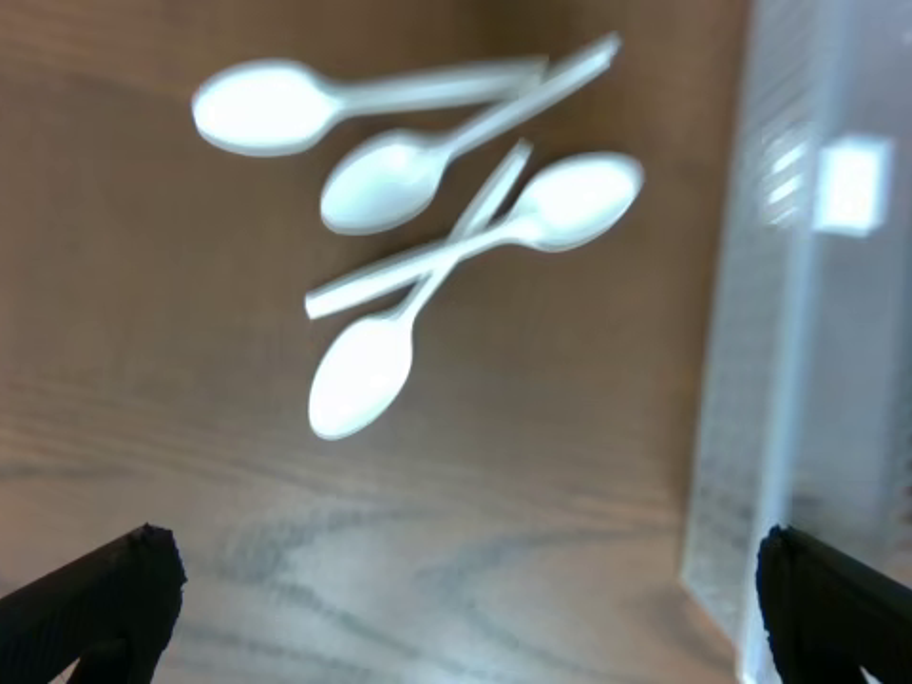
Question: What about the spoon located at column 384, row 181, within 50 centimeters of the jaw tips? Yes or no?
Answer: Yes

